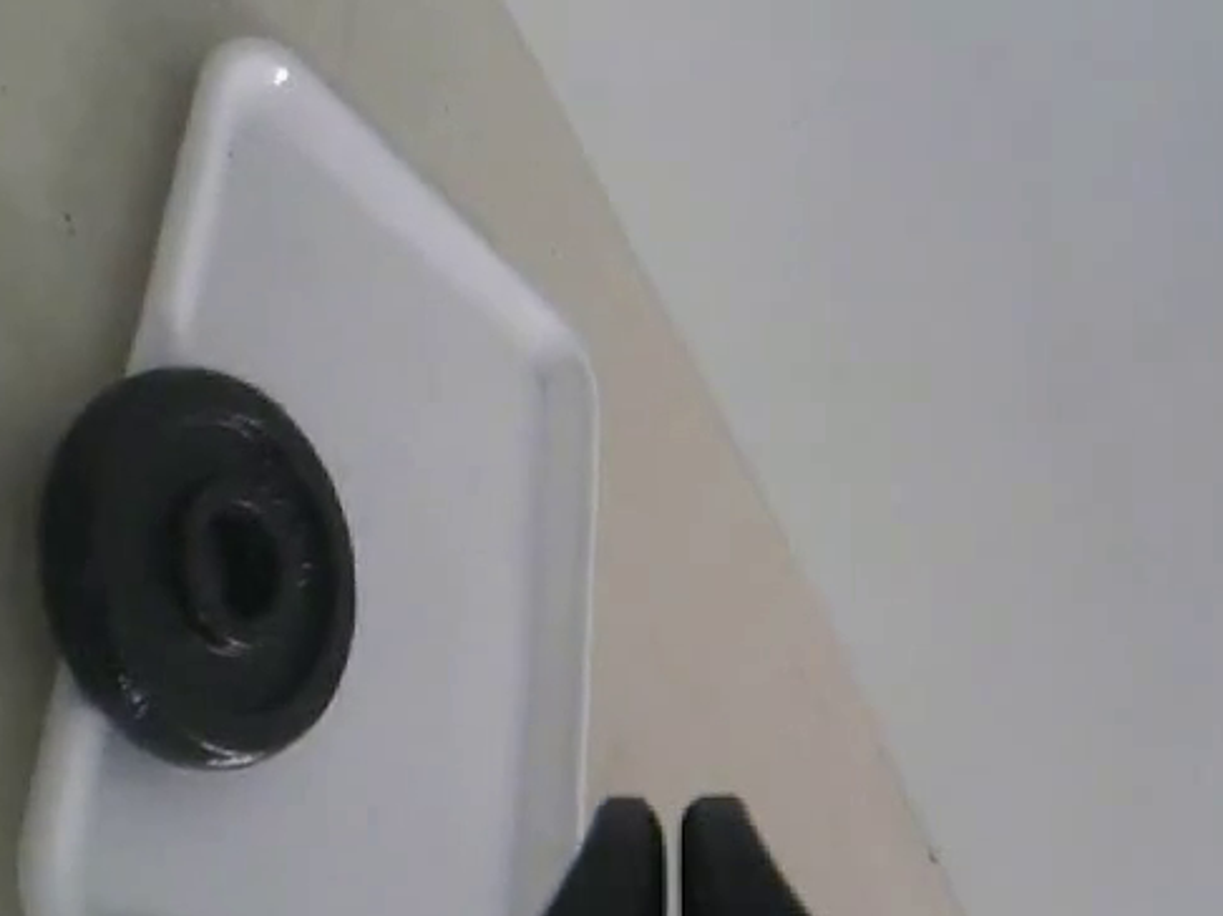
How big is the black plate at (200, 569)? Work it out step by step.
True size ≈ 9.0 cm
Edges: (196, 368), (196, 766)
Size in the image = 766 − 368 = 398 px
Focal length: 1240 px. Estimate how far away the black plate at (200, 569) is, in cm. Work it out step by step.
Depth = focal length × true size / size in the image = 1240 × 9.0 / 398 = 28.0 cm
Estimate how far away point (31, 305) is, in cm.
28.2
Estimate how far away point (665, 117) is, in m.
0.540
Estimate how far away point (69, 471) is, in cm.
25.3
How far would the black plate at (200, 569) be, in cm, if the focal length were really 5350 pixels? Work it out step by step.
Depth = focal length × true size / size in the image = 5350 × 9.0 / 398 = 121.0 cm
